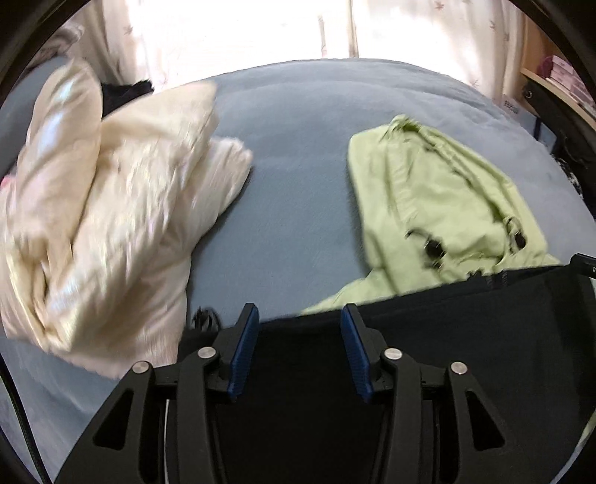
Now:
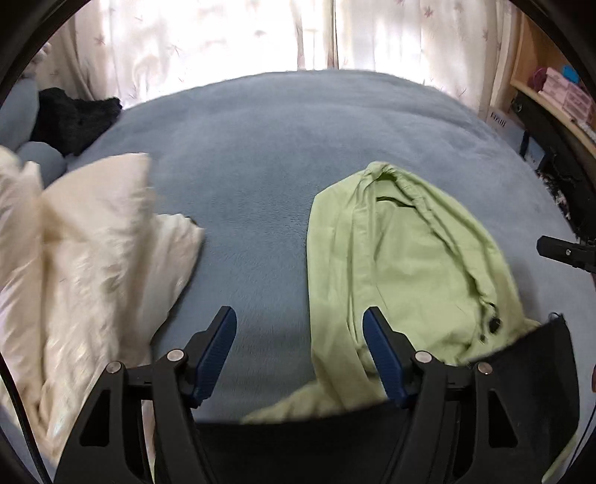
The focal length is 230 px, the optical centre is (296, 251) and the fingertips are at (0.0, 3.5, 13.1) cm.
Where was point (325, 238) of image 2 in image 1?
[363, 165]
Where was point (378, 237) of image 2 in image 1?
[408, 167]
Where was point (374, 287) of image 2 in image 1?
[410, 199]
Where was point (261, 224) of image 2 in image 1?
[305, 155]
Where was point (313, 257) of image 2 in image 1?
[355, 176]
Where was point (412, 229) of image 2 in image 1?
[436, 165]
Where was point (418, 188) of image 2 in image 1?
[438, 138]
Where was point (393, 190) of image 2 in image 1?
[417, 138]
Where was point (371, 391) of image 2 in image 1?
[424, 278]
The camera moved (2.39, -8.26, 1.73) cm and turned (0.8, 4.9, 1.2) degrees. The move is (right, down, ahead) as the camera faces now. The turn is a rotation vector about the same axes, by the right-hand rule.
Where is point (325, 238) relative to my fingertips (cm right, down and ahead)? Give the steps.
Same point in image 1: (363, 165)
Lens distortion: too large to triangulate
Depth by eye ≈ 19.8 cm
Right of the camera = (x − centre x) × depth ÷ focal length = (325 − 296) × 19.8 ÷ 230 = 2.5 cm
Down from the camera = (y − centre y) × depth ÷ focal length = (238 − 251) × 19.8 ÷ 230 = -1.1 cm
From the fingertips = (right, down, depth) − fingertips = (2.5, -1.1, 19.8) − (0.0, 3.5, 13.1) = (2.5, -4.6, 6.7) cm
Between the fingers? no
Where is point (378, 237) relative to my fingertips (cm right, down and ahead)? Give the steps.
Same point in image 1: (408, 167)
Lens distortion: too large to triangulate
Depth by eye ≈ 20.5 cm
Right of the camera ≈ 7.7 cm
Down from the camera ≈ -1.3 cm
From the fingertips = (right, down, depth) − fingertips = (7.7, -1.3, 20.5) − (0.0, 3.5, 13.1) = (7.7, -4.8, 7.4) cm
Between the fingers? no
